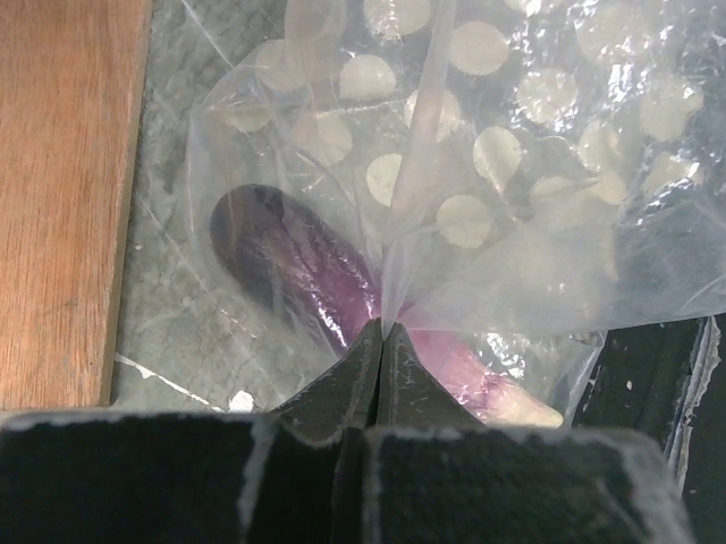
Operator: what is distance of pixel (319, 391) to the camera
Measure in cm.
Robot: 9.2
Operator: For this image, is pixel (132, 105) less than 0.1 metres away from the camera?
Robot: No.
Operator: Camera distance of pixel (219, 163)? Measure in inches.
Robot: 9.3
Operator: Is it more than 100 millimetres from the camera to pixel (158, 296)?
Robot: Yes.
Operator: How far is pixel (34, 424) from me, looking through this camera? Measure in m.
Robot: 0.036
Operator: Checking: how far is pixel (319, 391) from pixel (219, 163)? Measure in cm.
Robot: 17.3
